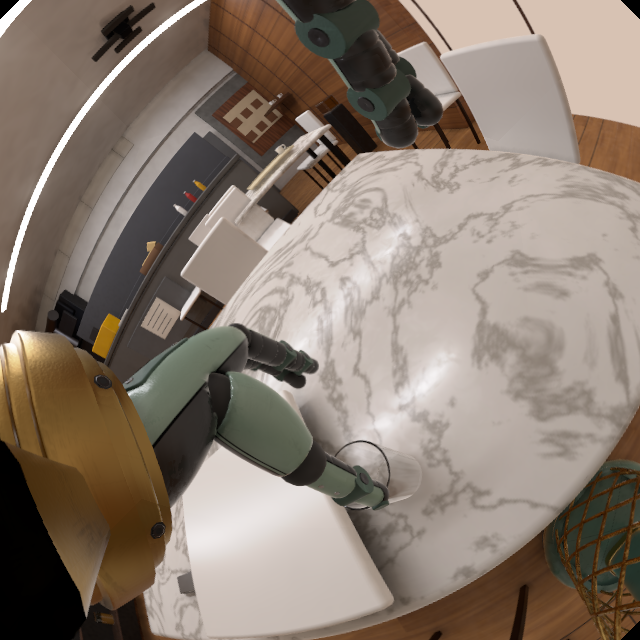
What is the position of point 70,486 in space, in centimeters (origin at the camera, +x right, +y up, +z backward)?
(-2.5, -1.7, -1.4)

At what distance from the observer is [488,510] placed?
0.565ft

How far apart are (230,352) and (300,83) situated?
4.24 metres

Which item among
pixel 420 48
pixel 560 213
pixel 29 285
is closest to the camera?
pixel 560 213

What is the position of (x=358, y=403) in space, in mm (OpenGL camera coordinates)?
(53, -116, -352)

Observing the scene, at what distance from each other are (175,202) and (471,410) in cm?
409.1

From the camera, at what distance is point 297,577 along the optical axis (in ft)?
0.64

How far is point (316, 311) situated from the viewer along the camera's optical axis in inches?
20.74

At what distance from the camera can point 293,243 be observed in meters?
0.79

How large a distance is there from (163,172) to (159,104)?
1.82 m

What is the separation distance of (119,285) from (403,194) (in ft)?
14.36

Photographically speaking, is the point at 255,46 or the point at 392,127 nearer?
the point at 392,127

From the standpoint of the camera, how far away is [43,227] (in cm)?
227.1

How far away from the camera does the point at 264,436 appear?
0.07 m

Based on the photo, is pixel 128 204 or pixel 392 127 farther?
pixel 128 204

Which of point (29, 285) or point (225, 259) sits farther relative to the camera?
point (29, 285)

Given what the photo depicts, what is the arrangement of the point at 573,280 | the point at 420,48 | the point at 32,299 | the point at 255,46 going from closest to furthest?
the point at 573,280 → the point at 420,48 → the point at 255,46 → the point at 32,299

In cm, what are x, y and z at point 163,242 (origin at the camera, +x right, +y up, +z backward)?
(-226.5, 112.2, -325.6)

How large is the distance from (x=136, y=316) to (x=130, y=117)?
3.46 metres

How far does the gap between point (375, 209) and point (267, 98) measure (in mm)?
5072

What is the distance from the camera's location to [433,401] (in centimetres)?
27.9

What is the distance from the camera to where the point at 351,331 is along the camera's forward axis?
0.43 m

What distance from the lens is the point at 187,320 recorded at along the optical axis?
10.778ft
